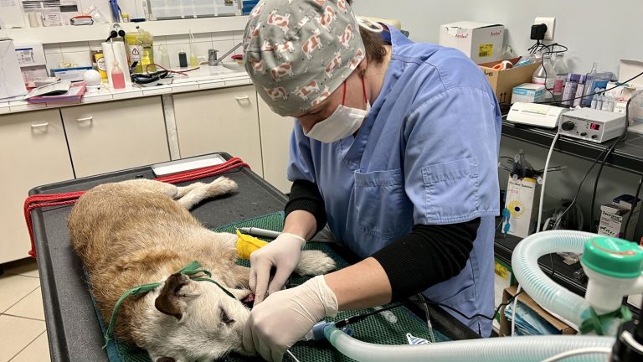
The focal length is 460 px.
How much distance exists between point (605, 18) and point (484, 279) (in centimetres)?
155

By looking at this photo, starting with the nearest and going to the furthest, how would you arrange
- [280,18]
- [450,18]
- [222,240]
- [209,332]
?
[280,18], [209,332], [222,240], [450,18]

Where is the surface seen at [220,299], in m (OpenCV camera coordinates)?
(-0.25, 0.29, 1.13)

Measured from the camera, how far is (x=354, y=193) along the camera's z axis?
1155 millimetres

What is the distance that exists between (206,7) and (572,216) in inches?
119

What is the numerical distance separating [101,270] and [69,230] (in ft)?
1.03

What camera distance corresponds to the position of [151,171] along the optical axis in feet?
6.59

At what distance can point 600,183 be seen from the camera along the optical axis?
6.82ft

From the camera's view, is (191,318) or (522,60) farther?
(522,60)

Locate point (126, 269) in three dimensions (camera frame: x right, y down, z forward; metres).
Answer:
(-0.54, 0.24, 1.27)

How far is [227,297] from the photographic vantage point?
1.14 meters

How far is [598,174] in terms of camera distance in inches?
73.4

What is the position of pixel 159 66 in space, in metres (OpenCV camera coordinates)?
(-1.24, -0.88, 3.52)

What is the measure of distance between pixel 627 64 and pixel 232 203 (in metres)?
1.76

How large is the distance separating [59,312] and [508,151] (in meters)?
2.22

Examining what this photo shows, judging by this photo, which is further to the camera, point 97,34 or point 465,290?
point 97,34

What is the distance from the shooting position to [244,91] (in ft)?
10.8

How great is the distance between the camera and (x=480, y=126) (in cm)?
93

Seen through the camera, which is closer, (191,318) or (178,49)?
(191,318)

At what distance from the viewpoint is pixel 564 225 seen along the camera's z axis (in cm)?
210

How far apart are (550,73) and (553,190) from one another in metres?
0.58

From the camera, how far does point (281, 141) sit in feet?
11.8

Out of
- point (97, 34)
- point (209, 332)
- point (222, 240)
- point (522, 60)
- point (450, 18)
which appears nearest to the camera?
point (209, 332)
